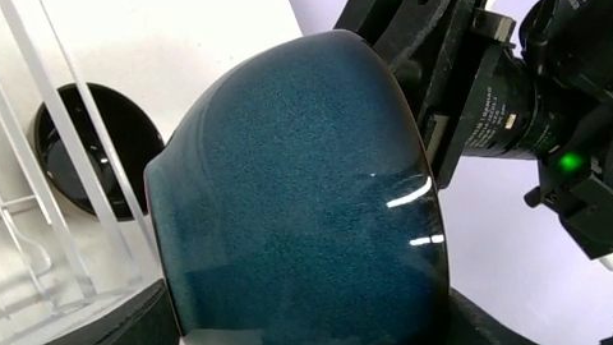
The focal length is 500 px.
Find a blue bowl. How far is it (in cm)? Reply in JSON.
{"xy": [291, 191], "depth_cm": 11.5}
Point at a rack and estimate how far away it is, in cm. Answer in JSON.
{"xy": [22, 271], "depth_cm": 37.1}
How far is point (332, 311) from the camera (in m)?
0.117
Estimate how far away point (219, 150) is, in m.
0.121
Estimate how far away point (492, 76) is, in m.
0.234
